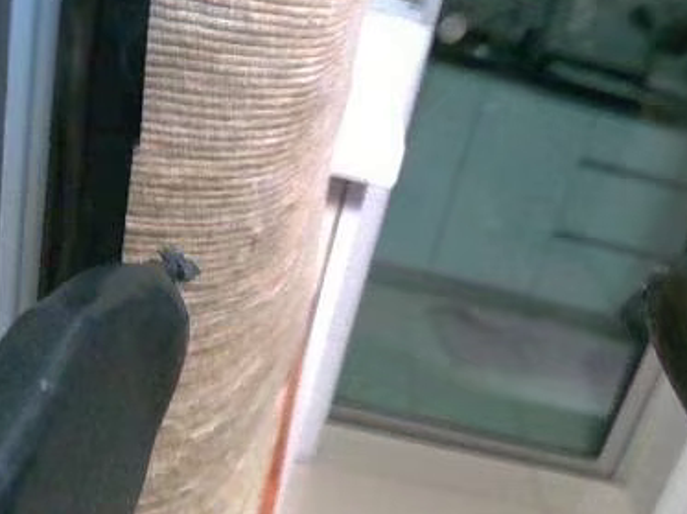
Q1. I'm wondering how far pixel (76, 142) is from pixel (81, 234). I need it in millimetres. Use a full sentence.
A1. The real-world distance between pixel (81, 234) and pixel (76, 142) is approximately 17 mm.

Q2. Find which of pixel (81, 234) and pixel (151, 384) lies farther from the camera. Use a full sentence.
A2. Of the pair pixel (81, 234) and pixel (151, 384), the one farther out is pixel (81, 234).

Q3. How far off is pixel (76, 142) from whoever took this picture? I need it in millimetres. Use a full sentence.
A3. From where the picture was taken, pixel (76, 142) is about 127 mm away.

